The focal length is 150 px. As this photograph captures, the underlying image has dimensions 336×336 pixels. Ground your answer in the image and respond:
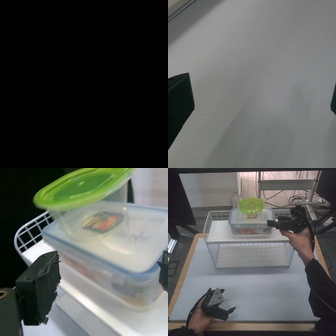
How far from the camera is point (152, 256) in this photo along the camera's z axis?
0.454ft

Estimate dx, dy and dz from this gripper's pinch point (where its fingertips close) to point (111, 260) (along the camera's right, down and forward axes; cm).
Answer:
(0.9, 0.2, 3.7)

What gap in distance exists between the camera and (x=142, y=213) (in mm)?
203

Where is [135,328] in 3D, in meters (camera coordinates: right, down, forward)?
(0.055, 0.081, 0.157)

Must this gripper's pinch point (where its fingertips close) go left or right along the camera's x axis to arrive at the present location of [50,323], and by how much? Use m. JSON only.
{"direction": "left", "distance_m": 0.109}

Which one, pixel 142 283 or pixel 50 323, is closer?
pixel 142 283

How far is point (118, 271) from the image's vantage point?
139mm

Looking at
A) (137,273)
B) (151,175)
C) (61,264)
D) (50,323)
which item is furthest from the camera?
(151,175)

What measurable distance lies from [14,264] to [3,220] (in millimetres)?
354

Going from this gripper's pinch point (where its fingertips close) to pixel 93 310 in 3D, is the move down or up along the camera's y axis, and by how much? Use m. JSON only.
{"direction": "down", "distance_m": 0.067}

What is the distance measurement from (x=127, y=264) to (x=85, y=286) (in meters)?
0.100

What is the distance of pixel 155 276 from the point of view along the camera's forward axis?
0.128 m

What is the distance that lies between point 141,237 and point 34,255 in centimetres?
23.9

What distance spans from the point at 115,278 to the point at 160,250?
0.052 m

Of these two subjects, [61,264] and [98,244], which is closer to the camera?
[98,244]

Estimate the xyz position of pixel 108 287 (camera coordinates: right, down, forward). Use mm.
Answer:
(30, 44, 188)

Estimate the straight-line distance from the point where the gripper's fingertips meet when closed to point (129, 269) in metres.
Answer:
0.033

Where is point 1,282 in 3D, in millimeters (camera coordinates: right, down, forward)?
(-637, 238, 1241)

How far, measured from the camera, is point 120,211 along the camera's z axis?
8.56 inches

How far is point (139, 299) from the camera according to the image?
0.519 ft

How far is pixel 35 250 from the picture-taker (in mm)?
346

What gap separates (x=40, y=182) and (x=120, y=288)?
120.7 centimetres

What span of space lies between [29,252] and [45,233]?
127mm

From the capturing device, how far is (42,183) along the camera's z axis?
117.7cm

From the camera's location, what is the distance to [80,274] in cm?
23.7

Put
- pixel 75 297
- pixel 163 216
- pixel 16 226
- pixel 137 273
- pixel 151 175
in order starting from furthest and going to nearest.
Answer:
pixel 151 175
pixel 16 226
pixel 75 297
pixel 163 216
pixel 137 273

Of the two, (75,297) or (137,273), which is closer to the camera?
(137,273)
